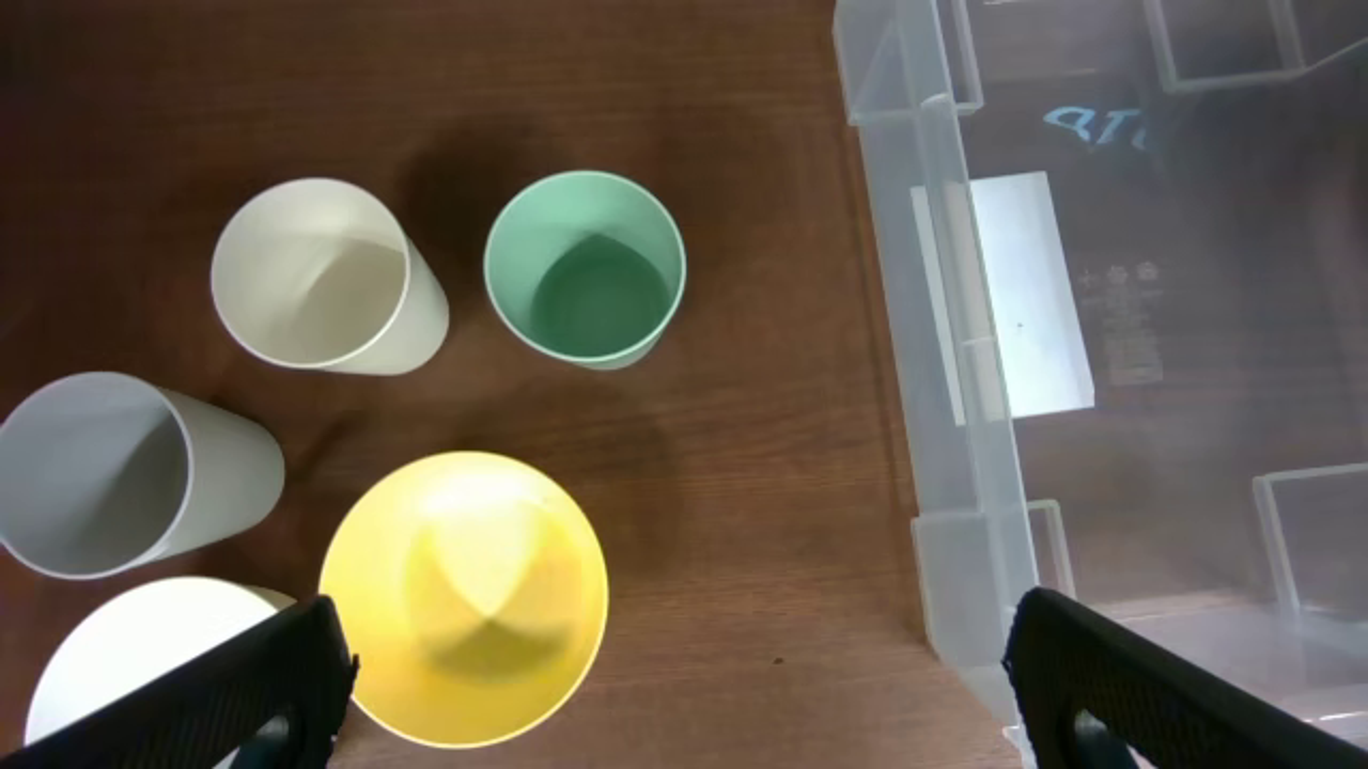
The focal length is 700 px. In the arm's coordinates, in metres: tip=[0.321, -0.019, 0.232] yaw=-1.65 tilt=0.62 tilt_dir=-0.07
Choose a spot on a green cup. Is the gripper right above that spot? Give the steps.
Green cup: pixel (586, 244)
Going straight down, the gripper lands at: (686, 541)
Error right in the image ≈ -0.049 m
Error up in the image ≈ 0.140 m
Image right, in the arm's axes = (cos(yaw), sin(yaw)) = (cos(-1.65), sin(-1.65)) = (-0.079, -0.997)
Image up, in the arm's axes = (-sin(yaw), cos(yaw)) = (0.997, -0.079)
Move = error right · image right + error up · image up = -0.049 · (-0.079, -0.997) + 0.140 · (0.997, -0.079) = (0.143, 0.038) m
New position = tip + move = (0.321, -0.019) + (0.143, 0.038) = (0.464, 0.019) m
Length of the move = √(0.143² + 0.038²) = 0.148 m
Lined up (within 0.02 m)? 0.148 ≥ 0.02, so no
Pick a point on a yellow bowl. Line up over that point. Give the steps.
Yellow bowl: pixel (462, 567)
Going straight down, the gripper lands at: (686, 541)
Error right in the image ≈ -0.107 m
Error up in the image ≈ -0.014 m
Image right, in the arm's axes = (cos(yaw), sin(yaw)) = (cos(-1.65), sin(-1.65)) = (-0.079, -0.997)
Image up, in the arm's axes = (-sin(yaw), cos(yaw)) = (0.997, -0.079)
Move = error right · image right + error up · image up = -0.107 · (-0.079, -0.997) + (-0.014) · (0.997, -0.079) = (-0.006, 0.108) m
New position = tip + move = (0.321, -0.019) + (-0.006, 0.108) = (0.315, 0.089) m
Length of the move = √((-0.006)² + 0.108²) = 0.108 m
Lined up before the move (within 0.02 m)? 0.108 ≥ 0.02, so no
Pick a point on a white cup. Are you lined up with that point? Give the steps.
White cup: pixel (140, 471)
Going straight down, the gripper lands at: (686, 541)
Error right in the image ≈ -0.251 m
Error up in the image ≈ 0.030 m
Image right, in the arm's axes = (cos(yaw), sin(yaw)) = (cos(-1.65), sin(-1.65)) = (-0.079, -0.997)
Image up, in the arm's axes = (-sin(yaw), cos(yaw)) = (0.997, -0.079)
Move = error right · image right + error up · image up = -0.251 · (-0.079, -0.997) + 0.030 · (0.997, -0.079) = (0.050, 0.248) m
New position = tip + move = (0.321, -0.019) + (0.050, 0.248) = (0.371, 0.229) m
Length of the move = √(0.050² + 0.248²) = 0.253 m
Lined up (within 0.02 m)? 0.253 ≥ 0.02, so no
